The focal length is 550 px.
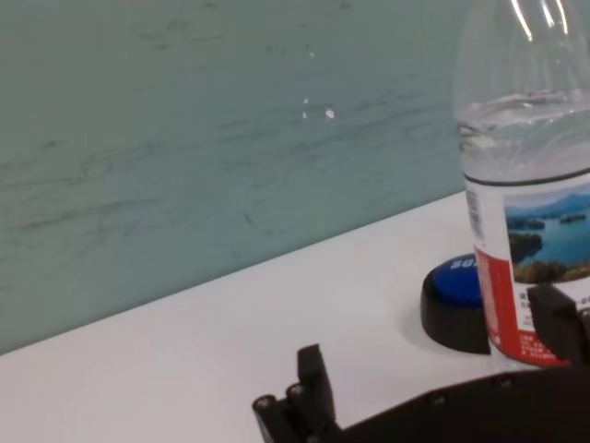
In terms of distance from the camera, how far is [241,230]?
0.542m

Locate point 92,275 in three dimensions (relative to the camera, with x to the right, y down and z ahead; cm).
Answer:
(-18.9, 3.9, 50.3)

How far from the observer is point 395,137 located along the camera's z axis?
22.71 inches

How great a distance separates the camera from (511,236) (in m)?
0.240

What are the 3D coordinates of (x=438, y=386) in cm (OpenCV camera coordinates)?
(7.8, 8.8, 31.7)

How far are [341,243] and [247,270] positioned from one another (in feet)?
0.323

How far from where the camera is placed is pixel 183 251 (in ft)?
1.731

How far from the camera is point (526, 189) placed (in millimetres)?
229

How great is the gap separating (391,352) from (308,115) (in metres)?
0.264

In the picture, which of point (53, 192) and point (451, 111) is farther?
point (451, 111)

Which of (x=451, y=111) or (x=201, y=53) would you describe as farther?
(x=451, y=111)

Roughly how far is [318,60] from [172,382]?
0.319 meters

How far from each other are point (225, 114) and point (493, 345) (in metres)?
0.327

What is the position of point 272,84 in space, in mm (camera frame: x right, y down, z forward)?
(-28, -137, 517)

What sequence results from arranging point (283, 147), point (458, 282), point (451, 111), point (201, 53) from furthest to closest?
point (451, 111) > point (283, 147) > point (201, 53) > point (458, 282)

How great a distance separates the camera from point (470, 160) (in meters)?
0.242

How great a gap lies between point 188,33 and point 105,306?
0.256m

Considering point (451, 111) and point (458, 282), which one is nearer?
point (458, 282)

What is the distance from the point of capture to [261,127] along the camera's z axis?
0.523 meters

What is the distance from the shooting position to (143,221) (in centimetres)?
50.6

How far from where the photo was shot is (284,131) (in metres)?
0.532

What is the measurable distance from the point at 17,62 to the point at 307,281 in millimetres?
293

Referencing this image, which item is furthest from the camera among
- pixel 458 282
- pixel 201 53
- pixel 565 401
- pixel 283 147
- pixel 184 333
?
pixel 283 147
